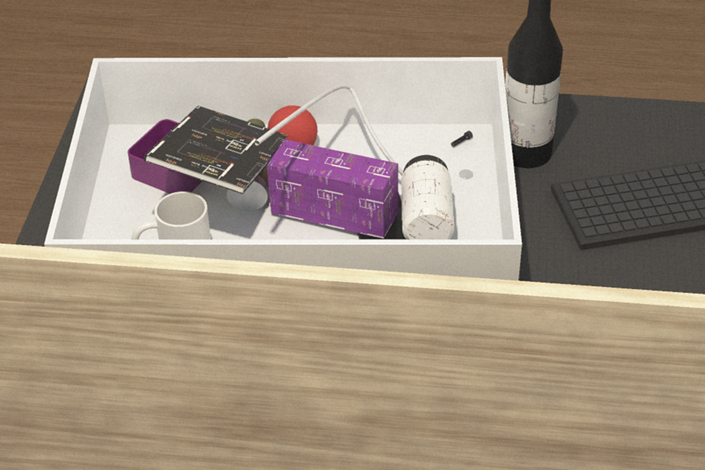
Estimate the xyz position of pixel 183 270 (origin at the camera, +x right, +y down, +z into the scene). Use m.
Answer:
(-0.178, 0.038, 1.454)

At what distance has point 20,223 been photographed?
3.122 m

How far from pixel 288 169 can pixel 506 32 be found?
189.5 cm

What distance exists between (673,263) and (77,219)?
813 mm

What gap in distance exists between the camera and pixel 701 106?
2.117m

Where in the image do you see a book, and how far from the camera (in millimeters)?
[216, 149], 1865 millimeters

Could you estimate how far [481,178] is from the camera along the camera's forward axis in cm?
199.7

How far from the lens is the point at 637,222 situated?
1.901 m

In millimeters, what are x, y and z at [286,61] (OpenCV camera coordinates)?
(-97, -254, 2017)

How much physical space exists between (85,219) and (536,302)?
0.768 metres

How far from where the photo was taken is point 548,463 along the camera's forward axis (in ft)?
5.246

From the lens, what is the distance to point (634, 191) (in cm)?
195.3

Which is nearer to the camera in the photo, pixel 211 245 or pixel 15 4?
pixel 211 245

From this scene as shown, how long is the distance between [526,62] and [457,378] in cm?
55.8

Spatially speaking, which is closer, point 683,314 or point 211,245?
point 683,314

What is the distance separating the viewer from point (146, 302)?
1.494 m

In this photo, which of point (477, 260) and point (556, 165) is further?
point (556, 165)

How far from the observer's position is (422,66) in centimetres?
201.9

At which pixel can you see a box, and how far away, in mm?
(333, 188), 1864 mm
